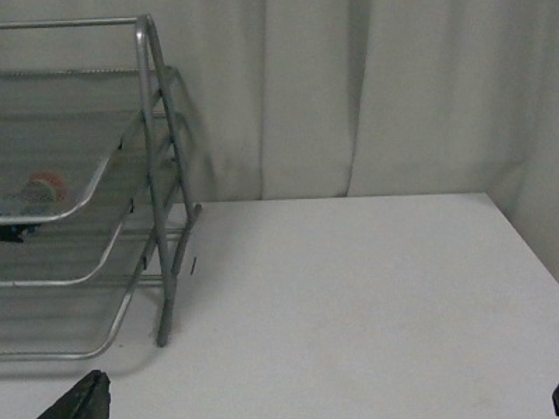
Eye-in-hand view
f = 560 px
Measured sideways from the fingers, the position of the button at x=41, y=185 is 196 millimetres to the left.
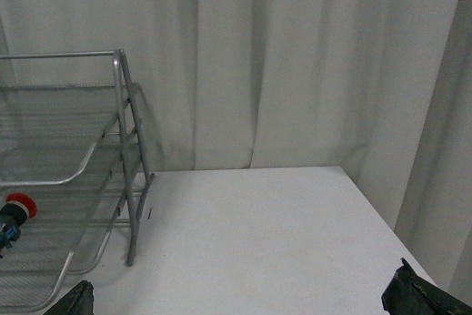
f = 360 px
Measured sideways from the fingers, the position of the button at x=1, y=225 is 235 millimetres to the left.
